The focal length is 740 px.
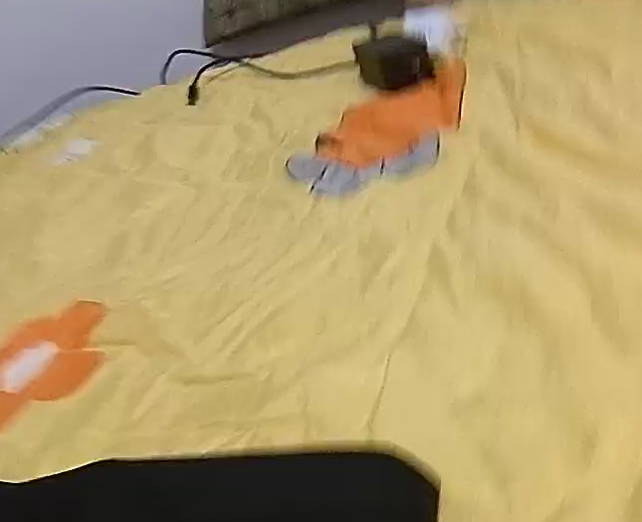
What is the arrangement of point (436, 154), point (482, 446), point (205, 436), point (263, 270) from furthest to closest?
point (436, 154), point (263, 270), point (205, 436), point (482, 446)

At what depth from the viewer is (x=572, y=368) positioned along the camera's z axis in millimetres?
224

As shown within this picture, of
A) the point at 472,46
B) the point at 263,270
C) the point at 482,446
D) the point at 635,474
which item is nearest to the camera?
the point at 635,474

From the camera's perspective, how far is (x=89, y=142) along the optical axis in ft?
2.29

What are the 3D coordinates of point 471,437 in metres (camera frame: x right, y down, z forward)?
(0.045, 0.051, 0.213)

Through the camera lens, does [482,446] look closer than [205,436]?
Yes

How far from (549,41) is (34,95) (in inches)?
40.24

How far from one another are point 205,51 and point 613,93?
0.89 metres

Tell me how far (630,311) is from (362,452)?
10.7 centimetres

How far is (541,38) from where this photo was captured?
0.53 meters

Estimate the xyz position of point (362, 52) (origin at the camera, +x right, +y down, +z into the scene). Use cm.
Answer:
(3.3, -16.4, 56.5)

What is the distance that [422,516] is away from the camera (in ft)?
0.60

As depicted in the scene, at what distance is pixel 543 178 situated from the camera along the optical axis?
338 mm

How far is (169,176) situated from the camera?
51.3cm

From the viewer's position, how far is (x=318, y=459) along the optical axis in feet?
0.67

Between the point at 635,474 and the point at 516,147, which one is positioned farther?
the point at 516,147

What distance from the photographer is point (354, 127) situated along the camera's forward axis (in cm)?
47.4

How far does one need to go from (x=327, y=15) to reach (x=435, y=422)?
0.97 m

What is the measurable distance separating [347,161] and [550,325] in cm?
20.5

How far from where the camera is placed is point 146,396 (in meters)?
0.29

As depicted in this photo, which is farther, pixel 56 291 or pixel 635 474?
pixel 56 291

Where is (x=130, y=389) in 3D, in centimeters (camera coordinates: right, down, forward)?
(-7.9, 5.2, 30.0)

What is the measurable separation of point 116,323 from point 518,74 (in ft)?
0.99
